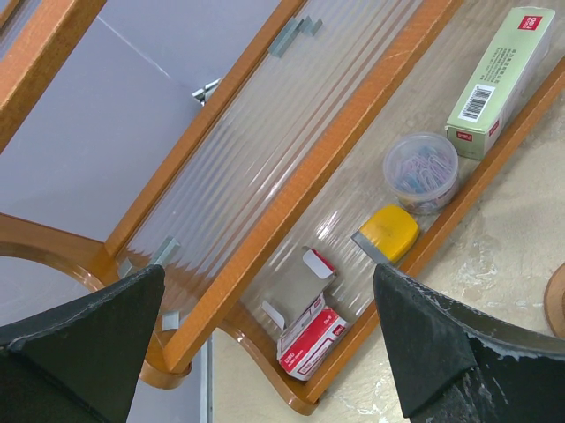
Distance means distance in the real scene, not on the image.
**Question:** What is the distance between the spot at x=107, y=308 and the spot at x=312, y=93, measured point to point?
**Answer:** 19.3 cm

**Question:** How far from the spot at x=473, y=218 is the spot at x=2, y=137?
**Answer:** 32.5 cm

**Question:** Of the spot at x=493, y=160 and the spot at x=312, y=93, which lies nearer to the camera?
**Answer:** The spot at x=312, y=93

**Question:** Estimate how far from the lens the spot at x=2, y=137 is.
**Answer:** 13.3 cm

